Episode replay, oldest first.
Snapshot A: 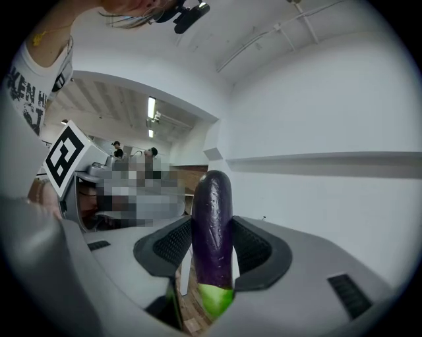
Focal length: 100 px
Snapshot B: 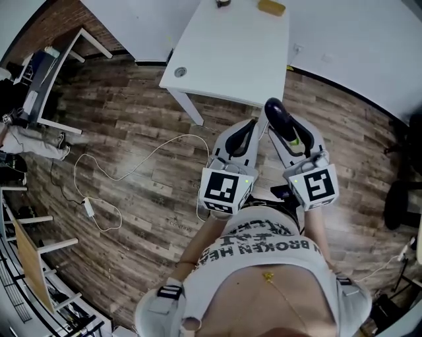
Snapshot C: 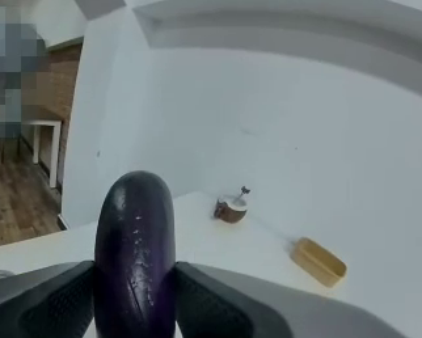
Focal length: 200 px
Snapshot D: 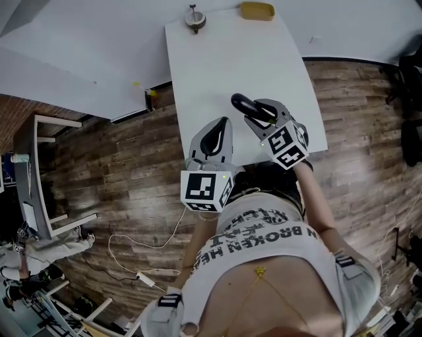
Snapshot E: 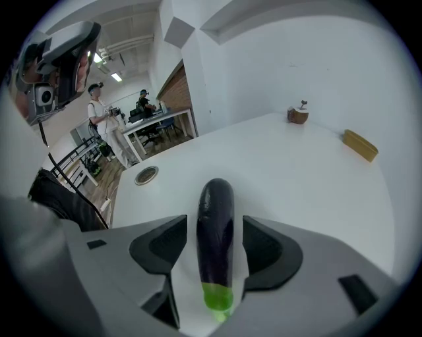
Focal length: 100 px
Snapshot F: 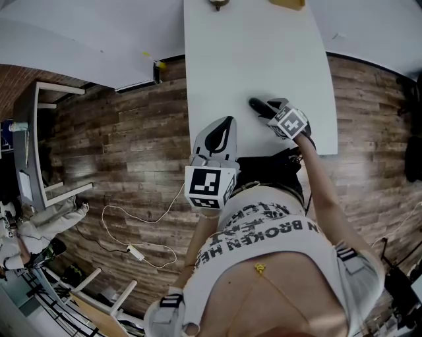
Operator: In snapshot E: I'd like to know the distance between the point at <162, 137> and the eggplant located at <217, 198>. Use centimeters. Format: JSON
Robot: {"value_cm": 374}
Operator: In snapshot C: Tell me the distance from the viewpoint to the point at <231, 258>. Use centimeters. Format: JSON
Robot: {"value_cm": 50}
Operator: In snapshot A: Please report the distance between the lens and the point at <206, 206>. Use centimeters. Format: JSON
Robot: {"value_cm": 10}
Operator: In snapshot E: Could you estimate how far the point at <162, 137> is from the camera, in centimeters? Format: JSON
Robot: {"value_cm": 322}
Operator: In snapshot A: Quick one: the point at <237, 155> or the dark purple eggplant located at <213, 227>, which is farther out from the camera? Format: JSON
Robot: {"value": "point at <237, 155>"}
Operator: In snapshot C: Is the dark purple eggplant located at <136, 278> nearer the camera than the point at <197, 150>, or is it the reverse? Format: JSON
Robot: {"value": "dark purple eggplant located at <136, 278>"}
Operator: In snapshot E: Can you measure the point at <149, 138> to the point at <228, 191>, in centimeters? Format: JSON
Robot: {"value_cm": 366}
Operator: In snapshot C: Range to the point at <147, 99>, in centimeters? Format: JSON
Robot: {"value_cm": 97}
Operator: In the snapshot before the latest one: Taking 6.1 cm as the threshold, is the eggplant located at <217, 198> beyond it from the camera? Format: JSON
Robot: {"value": true}
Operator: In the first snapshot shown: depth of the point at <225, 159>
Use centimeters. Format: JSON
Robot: {"value_cm": 155}
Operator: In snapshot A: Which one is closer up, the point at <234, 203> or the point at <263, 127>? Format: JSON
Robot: {"value": "point at <263, 127>"}
